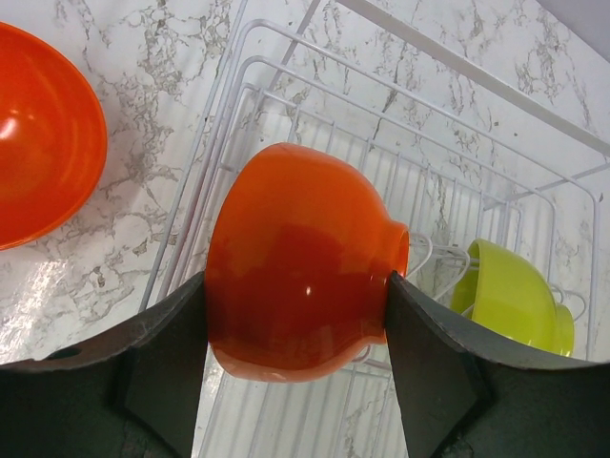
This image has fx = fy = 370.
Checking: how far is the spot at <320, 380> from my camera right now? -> 27 cm
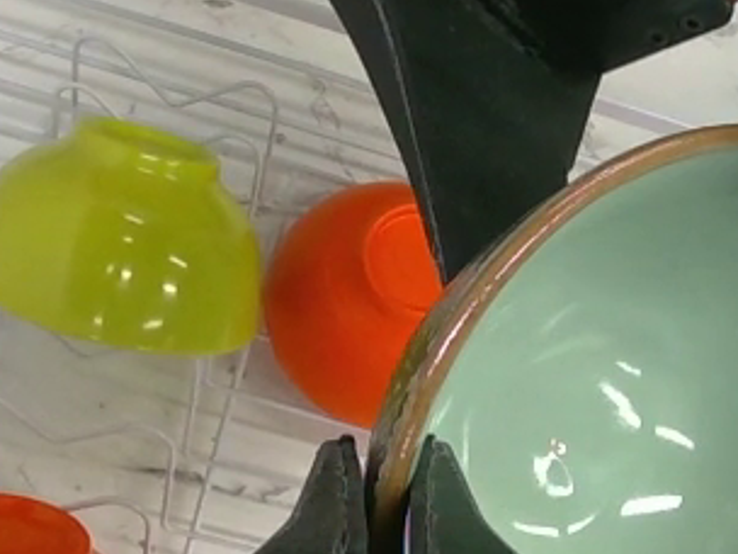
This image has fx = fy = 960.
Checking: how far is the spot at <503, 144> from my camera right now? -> 21 cm
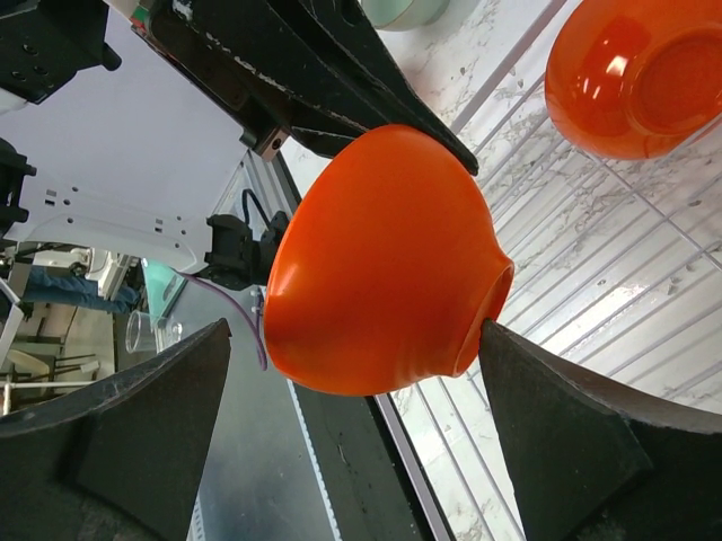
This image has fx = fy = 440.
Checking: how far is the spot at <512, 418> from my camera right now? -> 12 cm
